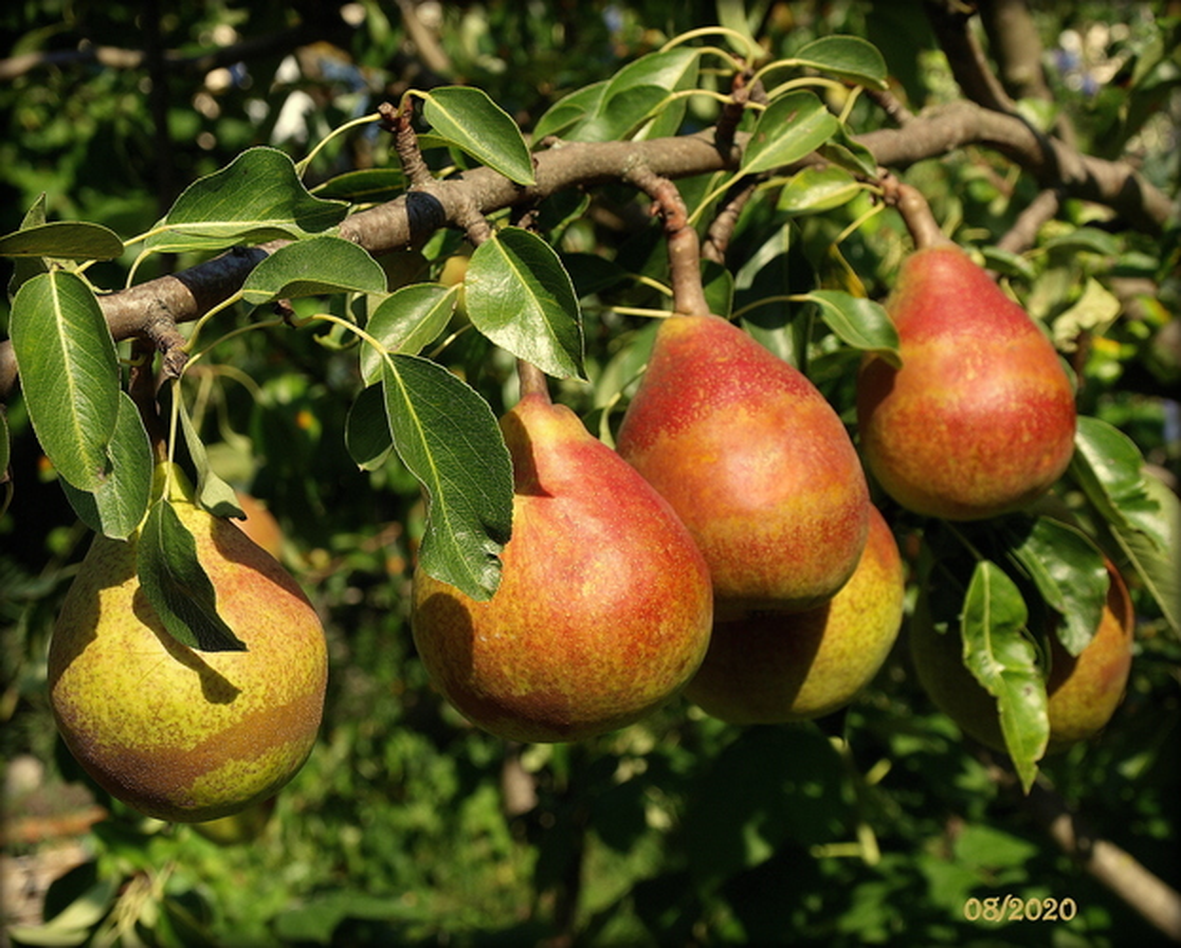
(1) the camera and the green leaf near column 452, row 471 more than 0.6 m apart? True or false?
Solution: false
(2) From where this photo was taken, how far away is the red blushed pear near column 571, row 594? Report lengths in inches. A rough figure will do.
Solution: 15 in
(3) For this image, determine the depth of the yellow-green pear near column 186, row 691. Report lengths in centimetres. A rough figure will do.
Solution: 39 cm
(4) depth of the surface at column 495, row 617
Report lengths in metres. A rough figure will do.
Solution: 0.39 m
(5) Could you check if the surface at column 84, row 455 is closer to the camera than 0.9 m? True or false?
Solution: true
